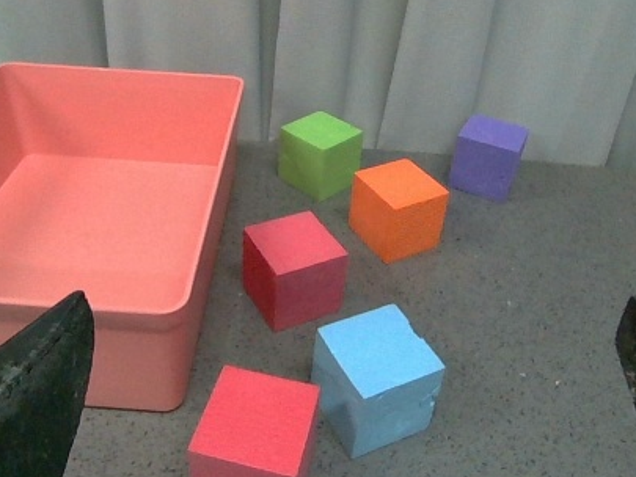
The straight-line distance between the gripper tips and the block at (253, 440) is 252 mm.
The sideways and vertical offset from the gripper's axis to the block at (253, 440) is 31 mm left and 205 mm down.
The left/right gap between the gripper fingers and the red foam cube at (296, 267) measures 8 mm left.
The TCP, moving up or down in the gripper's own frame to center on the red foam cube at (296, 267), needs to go 196 mm down.
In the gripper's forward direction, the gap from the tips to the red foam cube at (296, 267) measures 284 mm.
